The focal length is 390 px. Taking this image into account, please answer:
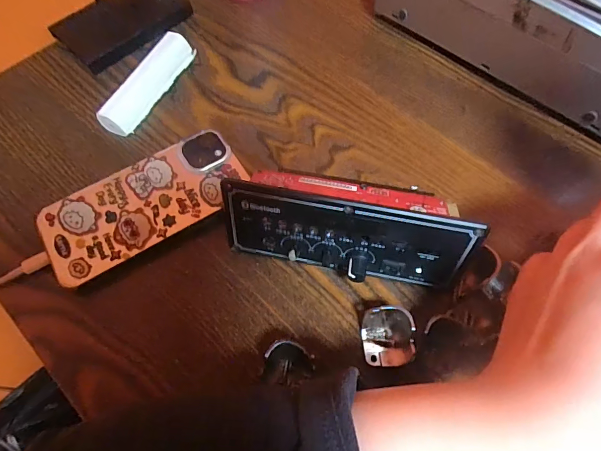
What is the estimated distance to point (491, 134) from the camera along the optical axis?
12.40 inches

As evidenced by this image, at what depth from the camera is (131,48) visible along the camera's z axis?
35.0 centimetres

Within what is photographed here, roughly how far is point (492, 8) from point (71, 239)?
347 mm

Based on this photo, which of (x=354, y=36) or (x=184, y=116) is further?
(x=354, y=36)

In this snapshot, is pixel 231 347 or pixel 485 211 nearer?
pixel 231 347

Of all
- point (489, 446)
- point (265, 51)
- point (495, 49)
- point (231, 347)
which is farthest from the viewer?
point (265, 51)

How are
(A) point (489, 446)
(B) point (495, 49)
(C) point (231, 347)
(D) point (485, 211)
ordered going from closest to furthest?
(A) point (489, 446)
(C) point (231, 347)
(D) point (485, 211)
(B) point (495, 49)

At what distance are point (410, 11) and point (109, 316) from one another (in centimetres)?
34.7

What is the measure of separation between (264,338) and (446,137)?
214mm

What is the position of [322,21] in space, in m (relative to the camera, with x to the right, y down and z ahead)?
(0.022, -0.199, 0.378)

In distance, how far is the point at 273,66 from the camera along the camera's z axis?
13.68 inches

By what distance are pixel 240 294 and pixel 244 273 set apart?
0.050 ft

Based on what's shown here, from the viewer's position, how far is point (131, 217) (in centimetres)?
26.7

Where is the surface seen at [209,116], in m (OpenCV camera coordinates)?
(-0.075, -0.090, 0.320)

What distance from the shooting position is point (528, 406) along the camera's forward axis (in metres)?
0.14

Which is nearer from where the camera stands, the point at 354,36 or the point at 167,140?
the point at 167,140

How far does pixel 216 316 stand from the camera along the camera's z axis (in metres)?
0.25

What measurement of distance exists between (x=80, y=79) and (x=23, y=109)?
1.99 inches

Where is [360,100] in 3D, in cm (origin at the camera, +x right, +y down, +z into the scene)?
(5.2, -10.7, 33.1)

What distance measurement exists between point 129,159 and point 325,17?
23.4 cm

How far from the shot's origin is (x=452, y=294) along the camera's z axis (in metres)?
0.25

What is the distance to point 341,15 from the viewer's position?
379mm

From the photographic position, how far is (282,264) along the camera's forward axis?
0.27 m
